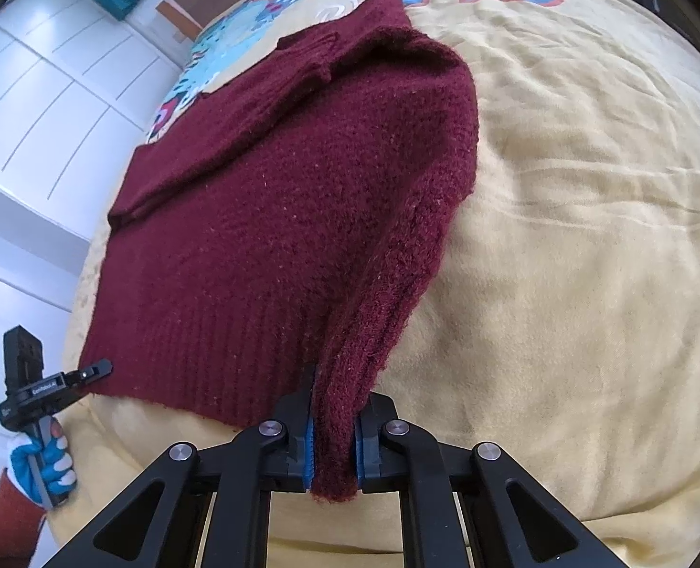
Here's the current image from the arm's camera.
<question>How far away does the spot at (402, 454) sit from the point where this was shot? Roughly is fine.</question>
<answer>7 cm</answer>
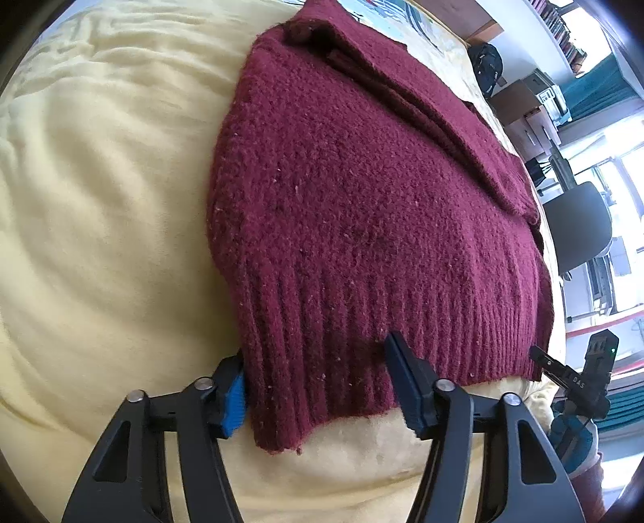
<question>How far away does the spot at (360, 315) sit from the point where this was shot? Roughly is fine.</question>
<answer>12 cm</answer>
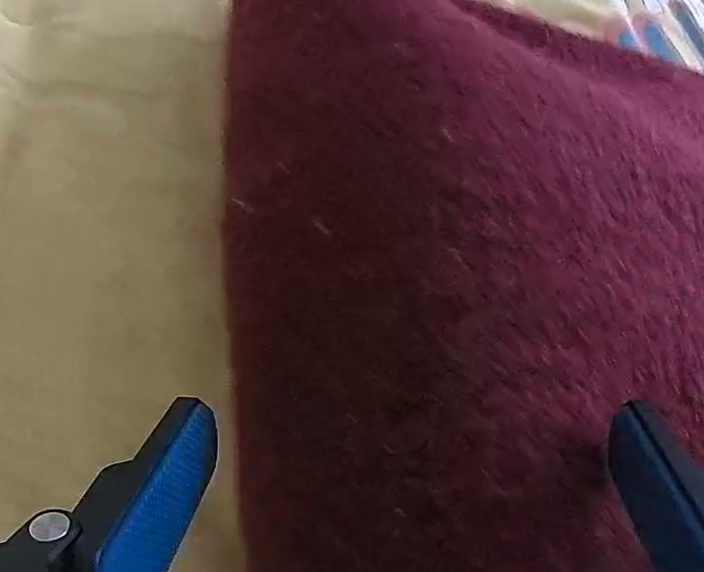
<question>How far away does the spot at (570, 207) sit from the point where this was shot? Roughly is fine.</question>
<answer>13 cm</answer>
